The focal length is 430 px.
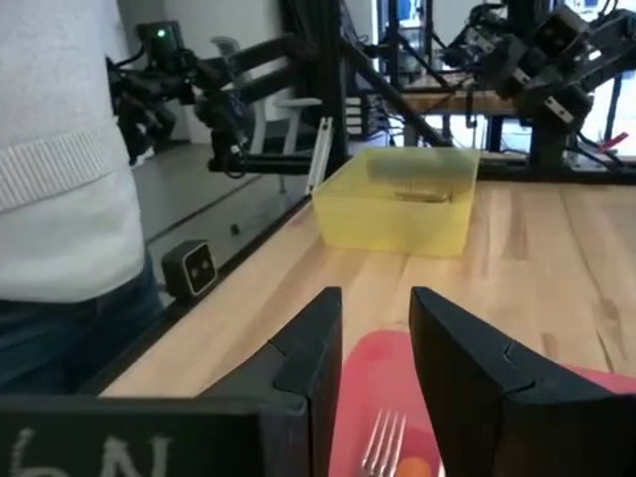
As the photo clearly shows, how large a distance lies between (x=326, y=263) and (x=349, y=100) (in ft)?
1.342

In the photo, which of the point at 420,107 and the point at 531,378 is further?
the point at 420,107

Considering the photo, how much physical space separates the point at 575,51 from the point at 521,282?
0.317 meters

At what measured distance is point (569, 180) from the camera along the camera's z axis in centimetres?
65.9

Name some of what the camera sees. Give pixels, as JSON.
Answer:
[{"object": "person", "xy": [15, 158]}]

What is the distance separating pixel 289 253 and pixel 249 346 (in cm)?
17.0

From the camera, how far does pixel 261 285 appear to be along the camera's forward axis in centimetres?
44.7

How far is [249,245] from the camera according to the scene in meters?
0.537

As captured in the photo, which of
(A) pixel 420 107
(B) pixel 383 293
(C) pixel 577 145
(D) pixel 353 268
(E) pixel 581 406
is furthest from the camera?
(A) pixel 420 107

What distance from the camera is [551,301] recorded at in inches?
14.95

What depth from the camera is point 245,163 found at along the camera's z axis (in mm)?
908

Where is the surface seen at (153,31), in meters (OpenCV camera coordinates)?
(-0.246, -0.310, 0.656)

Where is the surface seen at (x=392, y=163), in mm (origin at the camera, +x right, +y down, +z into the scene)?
(122, -121, 687)

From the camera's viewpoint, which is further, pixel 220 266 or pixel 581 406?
pixel 220 266

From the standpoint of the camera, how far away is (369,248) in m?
0.505

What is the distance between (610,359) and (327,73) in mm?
625

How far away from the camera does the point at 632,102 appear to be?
11.345 ft

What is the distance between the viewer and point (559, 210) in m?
0.568
